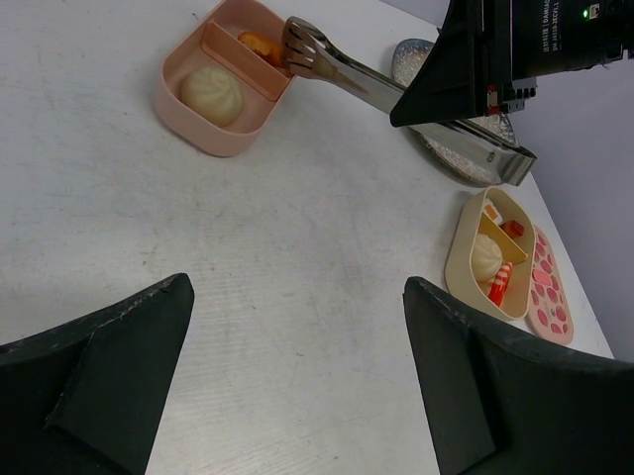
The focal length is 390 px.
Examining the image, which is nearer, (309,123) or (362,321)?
(362,321)

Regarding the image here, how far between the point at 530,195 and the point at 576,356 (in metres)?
0.678

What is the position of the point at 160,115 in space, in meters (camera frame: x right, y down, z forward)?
(-0.135, -0.115, 0.351)

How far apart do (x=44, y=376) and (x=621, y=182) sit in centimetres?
79.1

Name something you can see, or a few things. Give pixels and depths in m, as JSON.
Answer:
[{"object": "pink tray", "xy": [198, 139], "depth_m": 0.352}]

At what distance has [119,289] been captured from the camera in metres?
0.283

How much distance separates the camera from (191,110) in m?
0.329

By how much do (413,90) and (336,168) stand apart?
0.497 feet

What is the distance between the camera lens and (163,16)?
401mm

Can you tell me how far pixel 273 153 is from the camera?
0.406 meters

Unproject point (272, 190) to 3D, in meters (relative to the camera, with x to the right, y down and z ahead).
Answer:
(-0.036, -0.051, 0.387)

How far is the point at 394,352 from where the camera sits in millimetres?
387

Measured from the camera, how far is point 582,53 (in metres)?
0.231

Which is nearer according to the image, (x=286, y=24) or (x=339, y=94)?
(x=286, y=24)

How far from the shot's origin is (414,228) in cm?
47.3

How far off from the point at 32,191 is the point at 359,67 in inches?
11.13

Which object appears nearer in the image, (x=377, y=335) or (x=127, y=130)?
(x=127, y=130)

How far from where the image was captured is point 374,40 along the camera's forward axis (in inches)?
23.45
